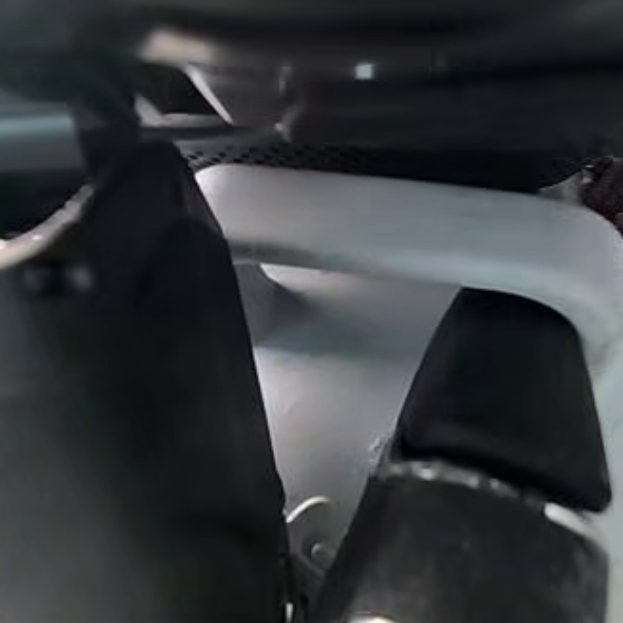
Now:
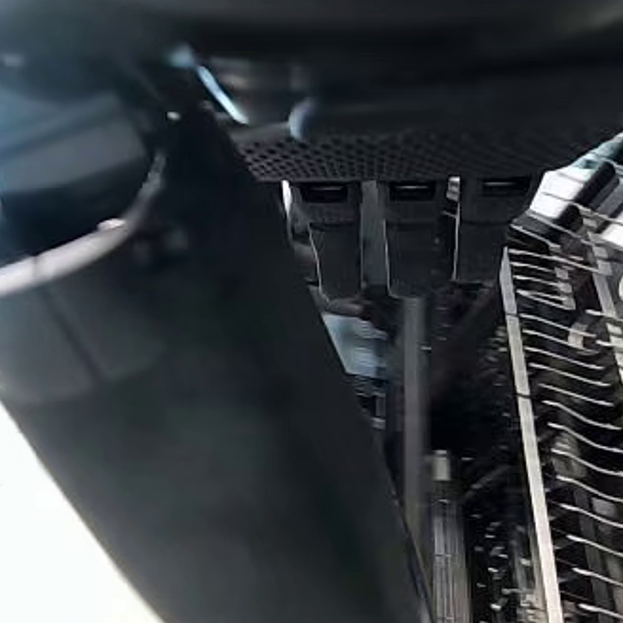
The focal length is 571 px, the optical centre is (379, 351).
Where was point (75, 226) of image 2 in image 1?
on the gripper
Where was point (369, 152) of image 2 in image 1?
on the gripper
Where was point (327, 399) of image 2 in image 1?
on the gripper
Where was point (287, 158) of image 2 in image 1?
on the gripper
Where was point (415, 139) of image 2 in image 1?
on the gripper
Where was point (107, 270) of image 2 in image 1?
on the gripper
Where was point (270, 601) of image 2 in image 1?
on the gripper
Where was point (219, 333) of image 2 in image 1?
on the gripper
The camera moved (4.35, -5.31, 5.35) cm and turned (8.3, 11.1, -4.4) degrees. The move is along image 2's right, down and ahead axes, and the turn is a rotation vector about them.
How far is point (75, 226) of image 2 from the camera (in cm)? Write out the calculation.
Same point in image 1: it moves with the camera, so can't triangulate
Depth by eye ≈ 5.0 cm
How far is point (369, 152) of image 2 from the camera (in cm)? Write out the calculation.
Same point in image 1: it moves with the camera, so can't triangulate
Depth by eye ≈ 7.9 cm
